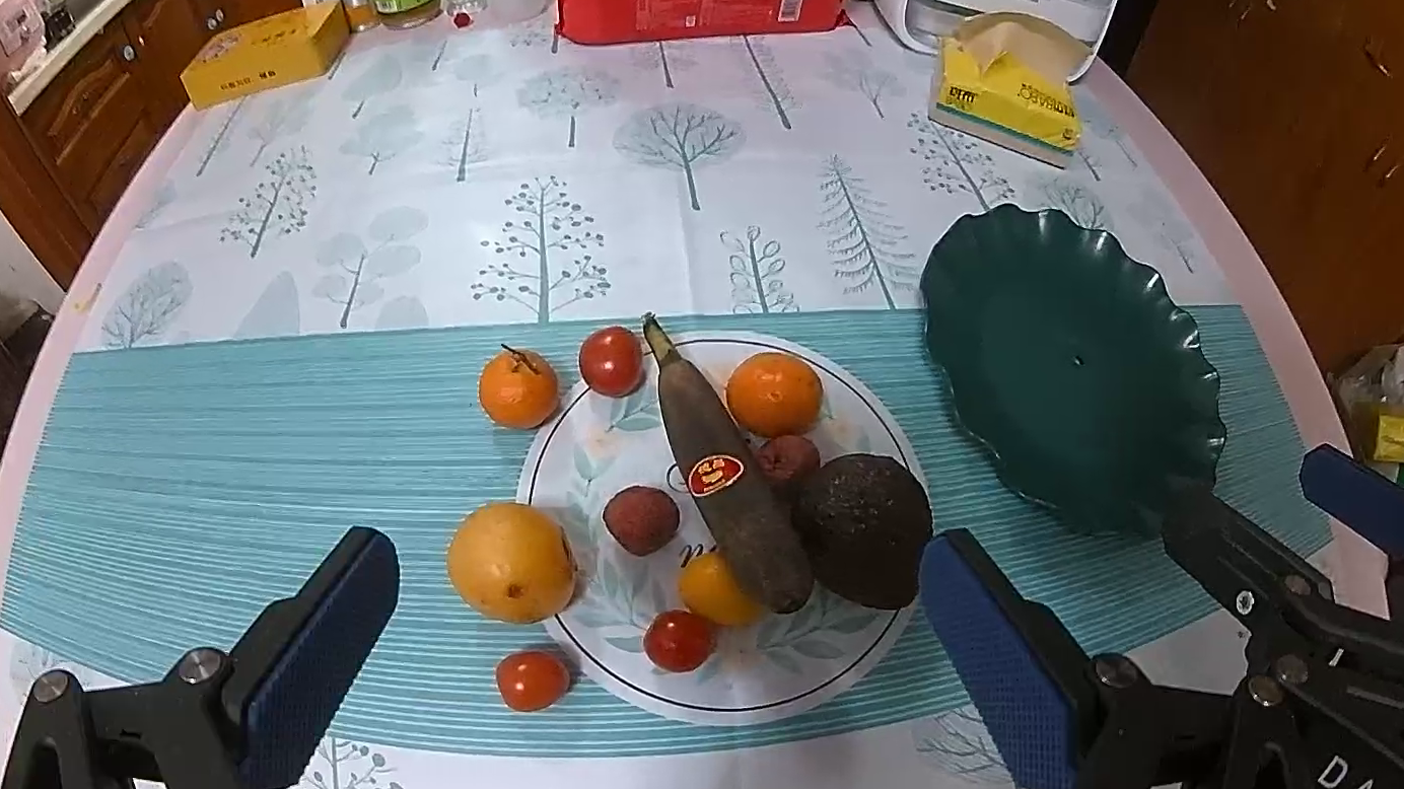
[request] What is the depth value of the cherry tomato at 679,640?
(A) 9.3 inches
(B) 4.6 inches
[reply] (A)
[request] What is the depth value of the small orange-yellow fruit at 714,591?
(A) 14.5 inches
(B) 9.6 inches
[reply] (B)
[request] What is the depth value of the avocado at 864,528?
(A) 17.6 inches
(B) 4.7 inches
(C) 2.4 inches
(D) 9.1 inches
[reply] (D)
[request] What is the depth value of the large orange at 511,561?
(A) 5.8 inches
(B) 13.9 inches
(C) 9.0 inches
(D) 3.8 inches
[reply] (C)
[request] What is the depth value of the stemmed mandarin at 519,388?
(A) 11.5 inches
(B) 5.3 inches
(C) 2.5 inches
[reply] (A)
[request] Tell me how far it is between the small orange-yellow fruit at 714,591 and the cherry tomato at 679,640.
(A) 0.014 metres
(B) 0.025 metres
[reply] (B)
